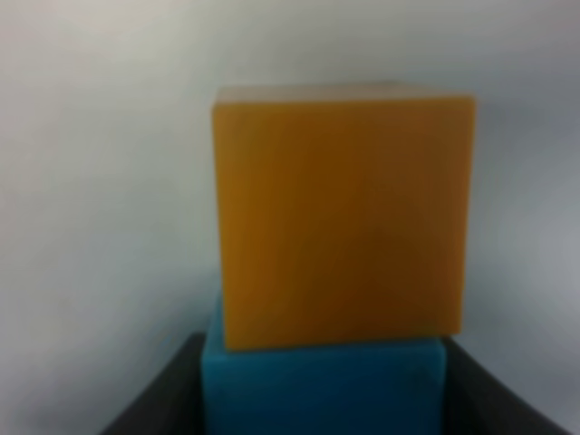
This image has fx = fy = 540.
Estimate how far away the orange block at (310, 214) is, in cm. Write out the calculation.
Physical span: about 4.0 cm
Edge pixels: (219, 219), (466, 208)
Span in pixels = sqrt((466 - 219)^2 + (219 - 208)^2) = 247 px
Distance = focal length * physical span / span in pixels = 540 * 4.0 / 247 = 8.7 cm
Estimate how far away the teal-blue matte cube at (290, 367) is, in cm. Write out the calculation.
Physical span: about 4.2 cm
Edge pixels: (202, 367), (444, 367)
Span in pixels = 444 - 202 = 242 px
Distance = focal length * physical span / span in pixels = 540 * 4.2 / 242 = 9.4 cm
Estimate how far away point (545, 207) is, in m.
0.13
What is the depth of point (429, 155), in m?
0.09
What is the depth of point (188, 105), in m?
0.11
